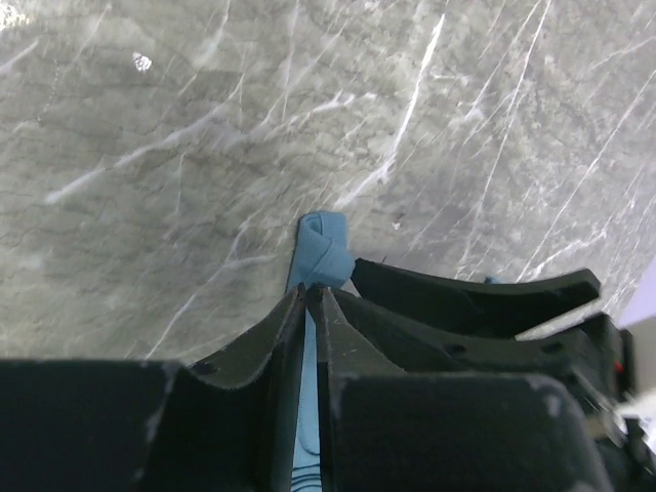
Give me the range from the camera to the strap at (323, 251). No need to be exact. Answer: 9 inches.
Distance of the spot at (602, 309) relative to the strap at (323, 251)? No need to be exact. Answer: 22 inches.
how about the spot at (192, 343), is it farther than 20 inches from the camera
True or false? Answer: False.
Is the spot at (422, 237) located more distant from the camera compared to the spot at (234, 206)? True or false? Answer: True.
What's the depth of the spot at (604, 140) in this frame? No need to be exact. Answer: 16 inches.
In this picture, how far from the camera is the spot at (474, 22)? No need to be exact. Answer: 10 inches.
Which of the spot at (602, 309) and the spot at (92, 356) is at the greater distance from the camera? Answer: The spot at (602, 309).
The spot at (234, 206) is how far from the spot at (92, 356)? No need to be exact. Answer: 4 inches.
